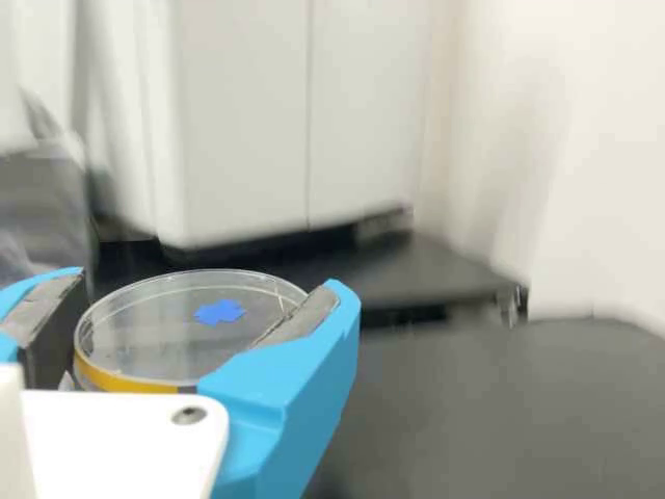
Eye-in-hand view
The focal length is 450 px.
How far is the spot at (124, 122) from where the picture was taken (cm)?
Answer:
36.9
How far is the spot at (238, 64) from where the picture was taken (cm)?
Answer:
34.1
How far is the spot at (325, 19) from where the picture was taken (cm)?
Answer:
38.7
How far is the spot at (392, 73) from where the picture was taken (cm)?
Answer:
46.5
